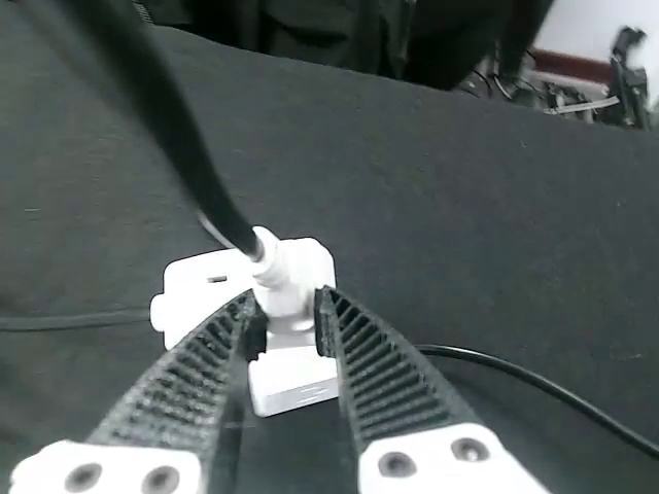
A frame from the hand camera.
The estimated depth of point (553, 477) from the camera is 177mm.
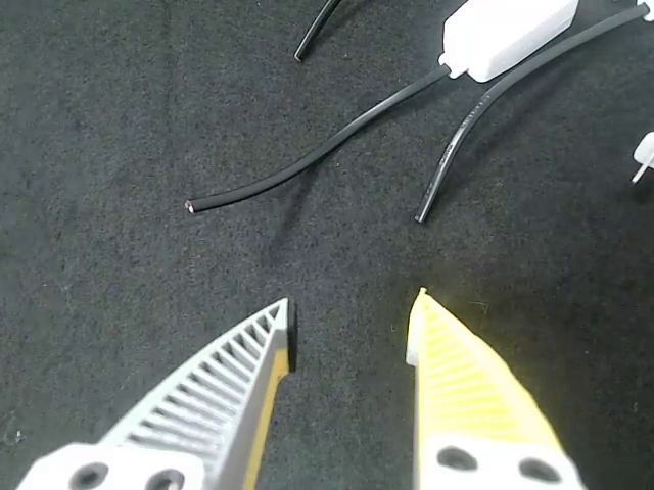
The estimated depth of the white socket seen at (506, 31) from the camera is 181mm.
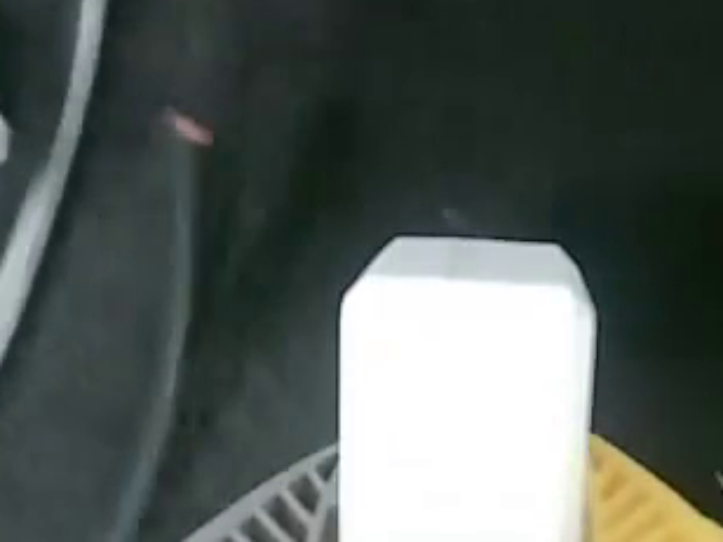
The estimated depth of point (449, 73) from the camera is 123mm.
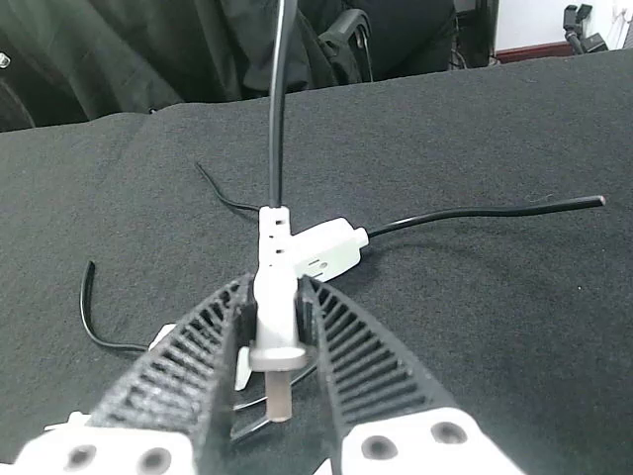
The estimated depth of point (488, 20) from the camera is 1359mm.
